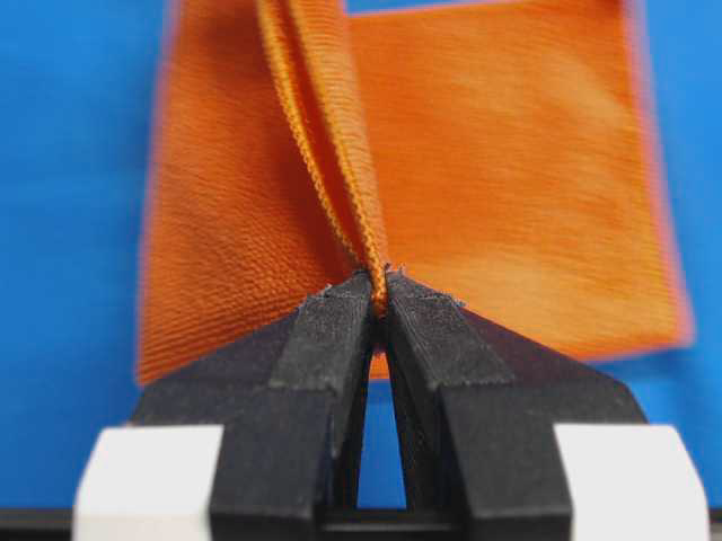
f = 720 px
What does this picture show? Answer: A gripper with two dark fingers pinches the edge of an orange cloth and lifts part of it above a blue surface.
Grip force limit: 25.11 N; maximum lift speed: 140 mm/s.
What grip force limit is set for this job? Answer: The grip force limit is set to 25.11 N.
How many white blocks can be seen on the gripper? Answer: Two white blocks
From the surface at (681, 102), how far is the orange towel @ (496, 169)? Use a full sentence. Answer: A string stretched from the surface at (681, 102) to the orange towel @ (496, 169) would measure 7.7 centimetres.
